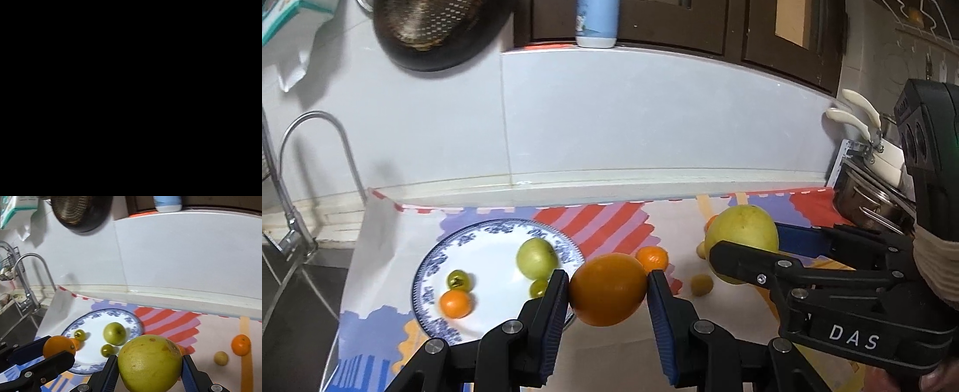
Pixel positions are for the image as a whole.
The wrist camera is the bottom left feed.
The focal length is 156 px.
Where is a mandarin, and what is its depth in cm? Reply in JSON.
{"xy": [240, 345], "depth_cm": 25.0}
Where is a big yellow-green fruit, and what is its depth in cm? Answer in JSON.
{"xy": [150, 365], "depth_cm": 9.5}
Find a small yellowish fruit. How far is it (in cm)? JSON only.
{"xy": [220, 357], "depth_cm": 24.8}
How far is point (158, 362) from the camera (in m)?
0.096
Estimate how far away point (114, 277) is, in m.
0.432
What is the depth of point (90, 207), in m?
0.274
